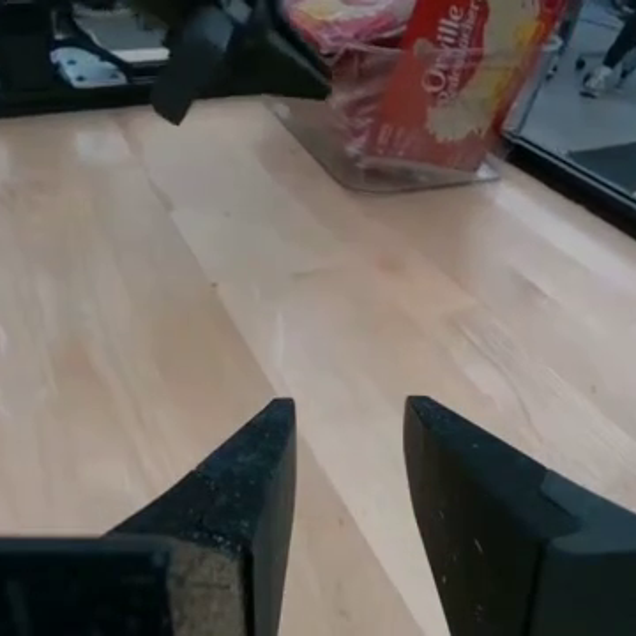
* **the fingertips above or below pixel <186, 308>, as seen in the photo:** Below.
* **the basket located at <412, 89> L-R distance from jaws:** Right: 6.7 centimeters.
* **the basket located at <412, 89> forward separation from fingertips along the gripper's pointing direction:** 31.2 centimeters.
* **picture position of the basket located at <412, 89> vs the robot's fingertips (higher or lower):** Higher.
